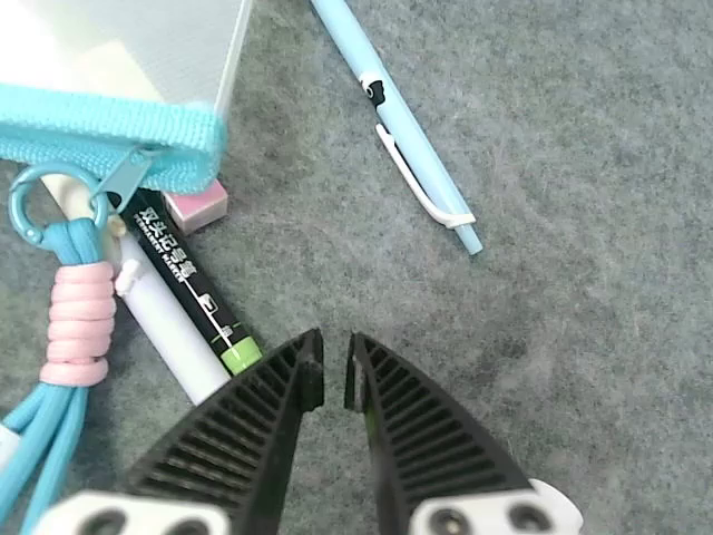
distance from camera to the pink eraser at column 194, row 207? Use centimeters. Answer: 15.3 centimeters.
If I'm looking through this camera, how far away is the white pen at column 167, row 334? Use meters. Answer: 0.147 meters.
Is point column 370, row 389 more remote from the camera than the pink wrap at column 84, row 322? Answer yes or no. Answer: No.
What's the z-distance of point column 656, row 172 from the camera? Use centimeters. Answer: 22.4 centimeters.
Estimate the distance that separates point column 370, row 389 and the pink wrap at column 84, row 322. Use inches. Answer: 3.3 inches.
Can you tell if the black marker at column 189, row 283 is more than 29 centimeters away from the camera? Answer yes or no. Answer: No.
